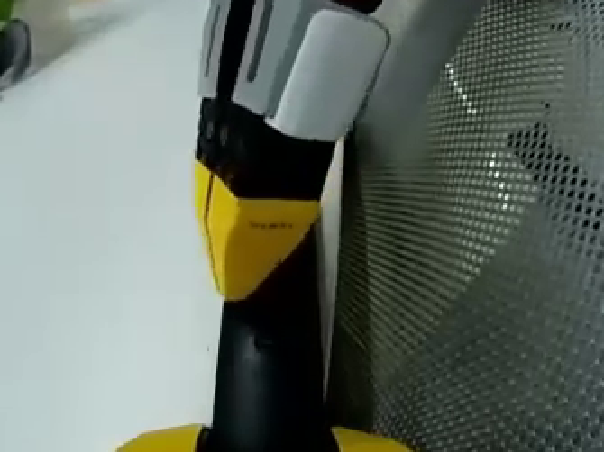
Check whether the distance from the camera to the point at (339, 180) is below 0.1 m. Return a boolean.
false
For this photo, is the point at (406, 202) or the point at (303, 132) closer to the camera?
point at (303, 132)
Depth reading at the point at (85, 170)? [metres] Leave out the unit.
0.233
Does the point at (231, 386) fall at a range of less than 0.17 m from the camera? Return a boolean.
true
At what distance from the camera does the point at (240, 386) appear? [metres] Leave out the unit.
0.109
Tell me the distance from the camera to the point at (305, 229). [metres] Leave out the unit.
0.110
